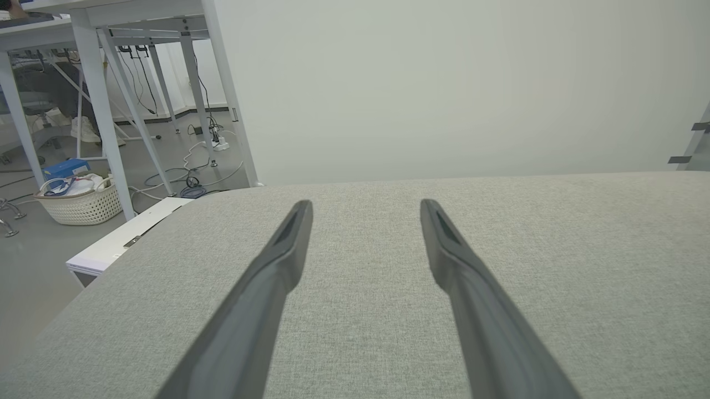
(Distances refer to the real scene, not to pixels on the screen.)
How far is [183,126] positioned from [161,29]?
5.264 ft

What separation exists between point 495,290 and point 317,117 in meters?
0.660

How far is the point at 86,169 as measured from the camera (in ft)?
4.172

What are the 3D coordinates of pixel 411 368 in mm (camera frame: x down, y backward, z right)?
(137, -202, 43)

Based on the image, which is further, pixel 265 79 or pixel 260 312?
pixel 265 79

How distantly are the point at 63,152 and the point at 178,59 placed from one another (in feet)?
4.043

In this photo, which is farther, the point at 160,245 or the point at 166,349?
the point at 160,245

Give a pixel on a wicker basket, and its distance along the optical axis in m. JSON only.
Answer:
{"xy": [77, 203], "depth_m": 1.058}

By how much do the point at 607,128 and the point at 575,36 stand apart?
0.254 m

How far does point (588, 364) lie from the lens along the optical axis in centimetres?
19.2

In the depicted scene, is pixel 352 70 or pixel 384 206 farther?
pixel 352 70

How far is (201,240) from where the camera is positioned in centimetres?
36.5

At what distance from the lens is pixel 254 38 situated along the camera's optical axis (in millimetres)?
601

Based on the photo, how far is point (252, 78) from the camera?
25.40 inches

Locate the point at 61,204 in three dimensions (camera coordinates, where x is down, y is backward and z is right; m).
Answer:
(0.064, -1.062, -1.217)

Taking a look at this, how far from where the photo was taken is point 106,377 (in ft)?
0.691

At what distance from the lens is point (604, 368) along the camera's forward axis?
0.619 ft

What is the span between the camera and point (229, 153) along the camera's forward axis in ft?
5.976
